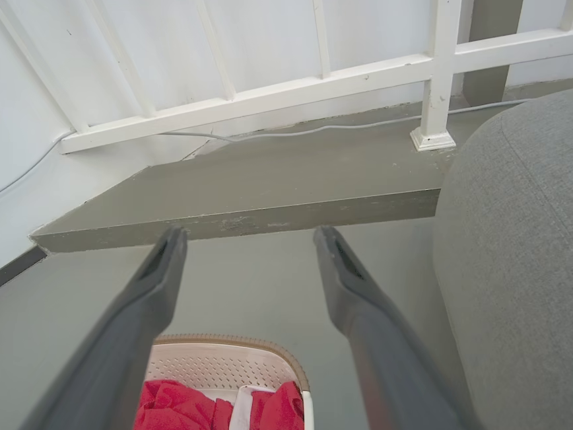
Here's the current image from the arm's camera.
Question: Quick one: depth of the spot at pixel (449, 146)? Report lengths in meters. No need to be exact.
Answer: The distance between the lens and the spot at pixel (449, 146) is 0.70 meters.

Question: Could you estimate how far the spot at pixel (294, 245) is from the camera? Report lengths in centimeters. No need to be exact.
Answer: Seen from the camera, the spot at pixel (294, 245) lies at a depth of 68 centimeters.

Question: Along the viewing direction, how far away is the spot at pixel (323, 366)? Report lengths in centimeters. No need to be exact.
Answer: The estimated depth of the spot at pixel (323, 366) from the camera is 50 centimeters.

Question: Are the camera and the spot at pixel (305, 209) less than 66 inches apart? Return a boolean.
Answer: True

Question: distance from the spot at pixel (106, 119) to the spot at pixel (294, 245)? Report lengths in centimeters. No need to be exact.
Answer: The real-world distance between the spot at pixel (106, 119) and the spot at pixel (294, 245) is approximately 58 centimeters.

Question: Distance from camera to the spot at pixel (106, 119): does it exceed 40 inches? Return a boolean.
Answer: False

